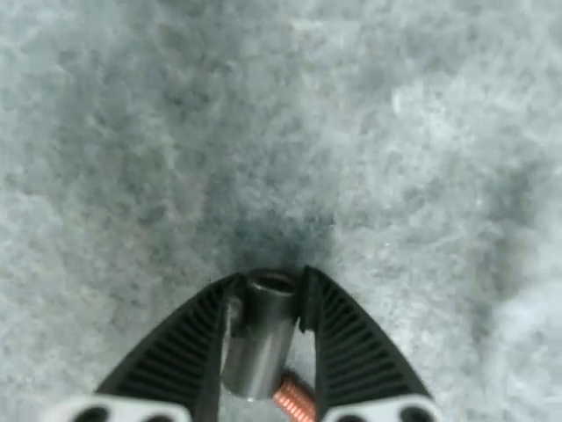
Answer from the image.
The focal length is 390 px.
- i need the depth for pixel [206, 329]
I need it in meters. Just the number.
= 0.100
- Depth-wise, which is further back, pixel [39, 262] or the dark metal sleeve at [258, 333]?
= pixel [39, 262]
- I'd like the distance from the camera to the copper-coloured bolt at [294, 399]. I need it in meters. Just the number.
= 0.138
